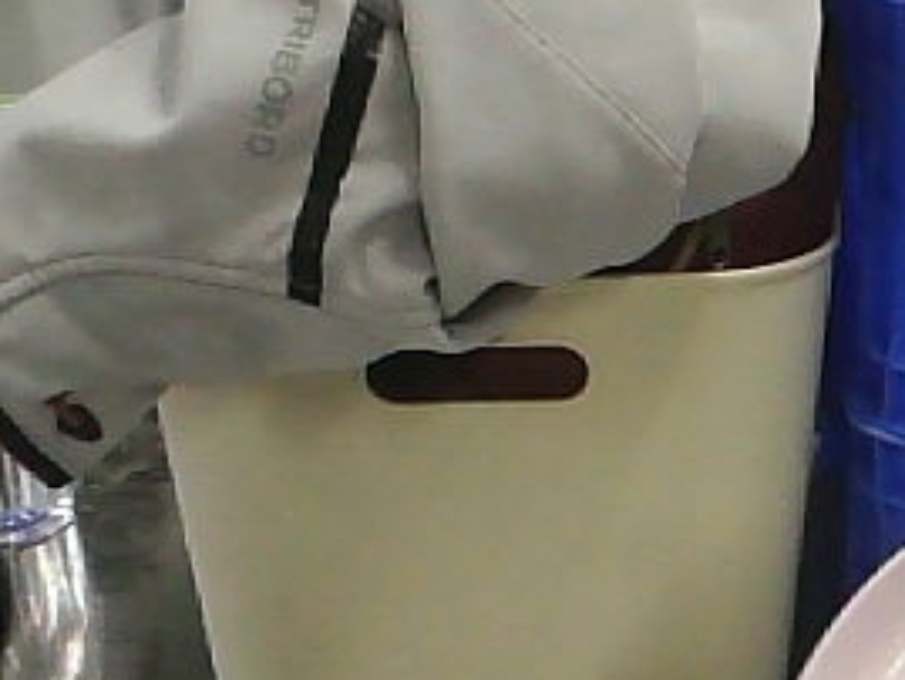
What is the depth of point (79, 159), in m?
0.461
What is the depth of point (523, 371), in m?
0.585
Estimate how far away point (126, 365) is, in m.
0.488
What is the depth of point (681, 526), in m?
0.605
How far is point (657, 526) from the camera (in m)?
0.605
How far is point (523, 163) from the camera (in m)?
0.458
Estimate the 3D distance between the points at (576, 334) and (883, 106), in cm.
13.5
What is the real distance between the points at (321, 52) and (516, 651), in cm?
26.3
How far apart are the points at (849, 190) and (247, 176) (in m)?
0.234
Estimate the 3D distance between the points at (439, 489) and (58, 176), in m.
0.180
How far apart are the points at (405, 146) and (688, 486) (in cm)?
19.2
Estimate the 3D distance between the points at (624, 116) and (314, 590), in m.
0.236
